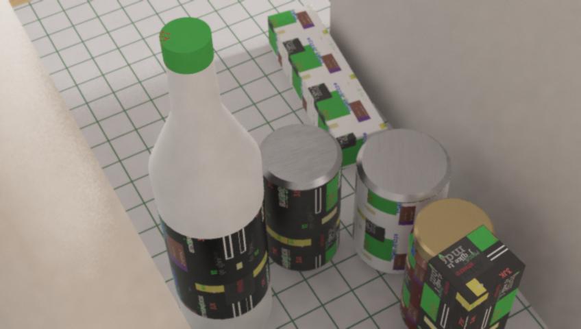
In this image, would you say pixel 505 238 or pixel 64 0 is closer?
pixel 505 238

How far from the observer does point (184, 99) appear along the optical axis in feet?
1.741

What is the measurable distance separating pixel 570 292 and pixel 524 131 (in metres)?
0.129

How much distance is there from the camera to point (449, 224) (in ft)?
2.108

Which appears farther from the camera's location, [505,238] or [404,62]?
[404,62]

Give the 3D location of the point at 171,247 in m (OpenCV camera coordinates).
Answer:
(-0.084, 0.059, 0.634)

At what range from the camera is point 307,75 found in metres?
0.853

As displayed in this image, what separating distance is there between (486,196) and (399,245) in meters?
0.085

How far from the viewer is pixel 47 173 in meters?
0.264

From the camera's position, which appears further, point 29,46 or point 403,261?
point 403,261

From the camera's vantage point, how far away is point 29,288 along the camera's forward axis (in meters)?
0.291

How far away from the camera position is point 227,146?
1.850 ft

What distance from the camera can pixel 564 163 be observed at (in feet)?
2.005

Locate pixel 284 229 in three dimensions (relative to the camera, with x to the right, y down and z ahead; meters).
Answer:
(-0.005, 0.052, 0.713)

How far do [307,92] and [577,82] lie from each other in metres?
0.330

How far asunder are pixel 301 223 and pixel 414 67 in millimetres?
176

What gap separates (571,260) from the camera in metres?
0.651
